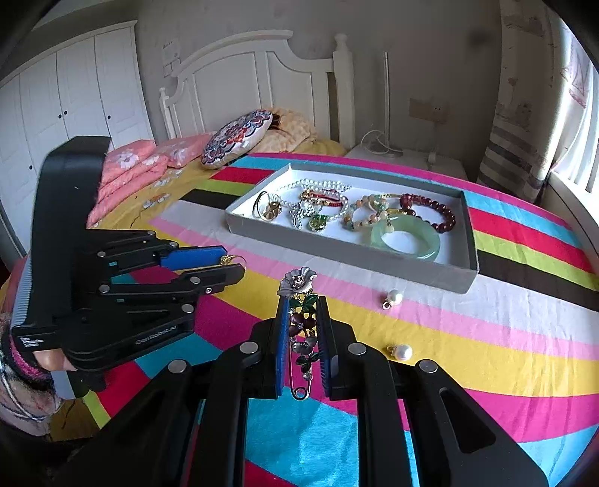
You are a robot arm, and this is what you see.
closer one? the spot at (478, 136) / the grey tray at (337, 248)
The grey tray at (337, 248)
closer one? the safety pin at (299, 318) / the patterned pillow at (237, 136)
The safety pin
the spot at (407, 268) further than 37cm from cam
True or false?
False
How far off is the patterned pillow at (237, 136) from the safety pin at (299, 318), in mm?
884mm
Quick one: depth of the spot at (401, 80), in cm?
74.6cm
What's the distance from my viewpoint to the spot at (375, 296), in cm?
20.1cm
